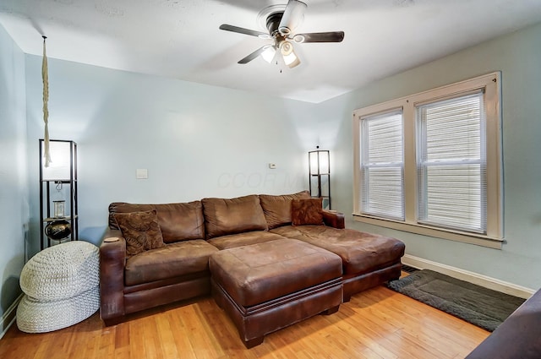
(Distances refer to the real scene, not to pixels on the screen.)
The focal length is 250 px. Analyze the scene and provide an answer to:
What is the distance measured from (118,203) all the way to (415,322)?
3.12m

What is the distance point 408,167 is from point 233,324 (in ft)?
8.94

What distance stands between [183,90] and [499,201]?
12.5 ft

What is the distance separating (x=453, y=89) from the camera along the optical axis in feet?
8.82

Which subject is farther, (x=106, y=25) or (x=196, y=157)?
(x=196, y=157)

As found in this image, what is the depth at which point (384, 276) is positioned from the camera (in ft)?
8.13

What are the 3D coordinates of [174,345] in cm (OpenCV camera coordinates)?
(-69, 119, 176)

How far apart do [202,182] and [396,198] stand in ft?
8.84

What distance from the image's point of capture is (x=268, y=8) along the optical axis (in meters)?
1.88

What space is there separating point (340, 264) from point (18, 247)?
291 centimetres

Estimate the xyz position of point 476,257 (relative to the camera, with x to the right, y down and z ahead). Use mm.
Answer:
(2167, 819, 2586)

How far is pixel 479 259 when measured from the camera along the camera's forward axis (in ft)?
8.41

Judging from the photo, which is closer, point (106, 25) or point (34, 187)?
point (106, 25)

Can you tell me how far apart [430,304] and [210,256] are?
2059 mm

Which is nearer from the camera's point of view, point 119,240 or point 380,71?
point 119,240

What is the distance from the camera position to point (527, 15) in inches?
80.7

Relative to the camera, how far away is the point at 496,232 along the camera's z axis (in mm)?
2432

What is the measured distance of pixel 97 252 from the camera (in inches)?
84.0

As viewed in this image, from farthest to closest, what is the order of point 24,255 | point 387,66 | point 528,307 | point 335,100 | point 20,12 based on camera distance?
point 335,100 > point 387,66 > point 24,255 > point 20,12 > point 528,307

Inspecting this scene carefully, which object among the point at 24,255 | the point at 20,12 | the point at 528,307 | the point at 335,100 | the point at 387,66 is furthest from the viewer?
the point at 335,100

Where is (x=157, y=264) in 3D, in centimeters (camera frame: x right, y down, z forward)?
(-98, 74, 213)

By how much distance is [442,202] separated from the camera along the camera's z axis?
114 inches

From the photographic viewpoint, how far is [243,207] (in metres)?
3.22
